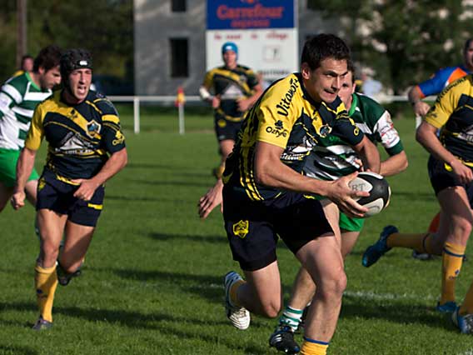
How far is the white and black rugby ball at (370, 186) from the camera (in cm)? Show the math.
Opposite edges: (358, 172), (381, 211)
True size ≈ 24.2 cm
Size in pixels = √((381 − 358)² + (211 − 172)²) = 45 px
Focal length ≈ 1890 px
Depth = focal length × true size / size in pixels = 1890 × 24.2 / 45 = 1016.4 cm
